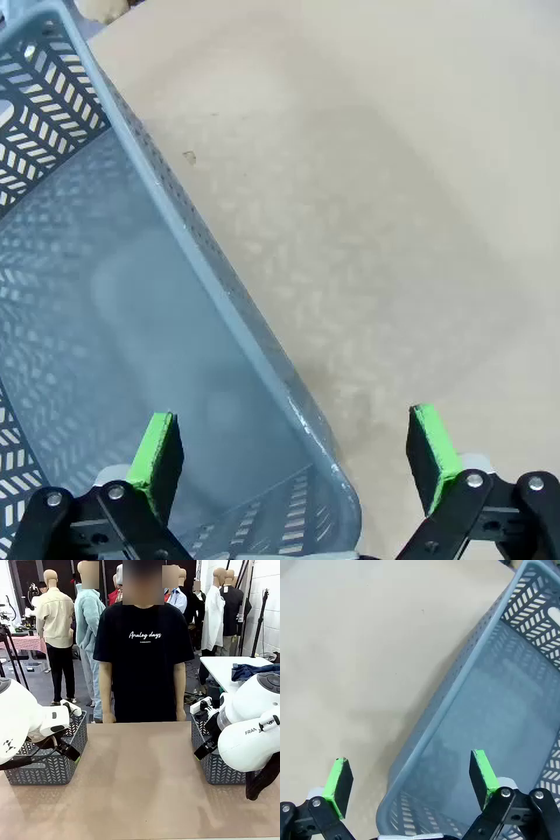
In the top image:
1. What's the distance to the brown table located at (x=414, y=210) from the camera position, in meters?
The brown table located at (x=414, y=210) sits about 0.252 meters away.
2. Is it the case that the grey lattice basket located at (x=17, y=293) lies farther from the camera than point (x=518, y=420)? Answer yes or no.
yes
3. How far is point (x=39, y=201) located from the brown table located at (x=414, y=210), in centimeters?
That's roughly 27.6 centimeters.
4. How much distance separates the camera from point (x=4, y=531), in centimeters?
It's roughly 18.9 centimeters from the lens.
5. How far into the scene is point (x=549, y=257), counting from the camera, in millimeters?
I'd say 233 millimeters.
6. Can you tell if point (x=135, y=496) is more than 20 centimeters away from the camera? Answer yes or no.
no
